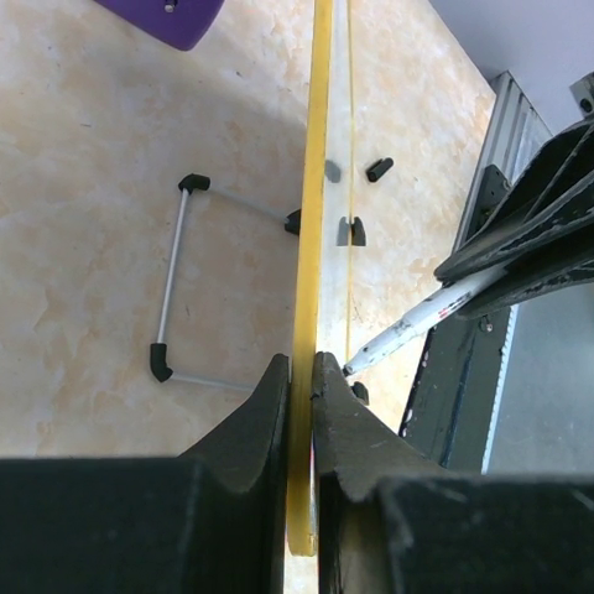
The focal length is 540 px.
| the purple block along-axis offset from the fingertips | 0.338m |
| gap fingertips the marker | 0.073m |
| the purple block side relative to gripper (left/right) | left |
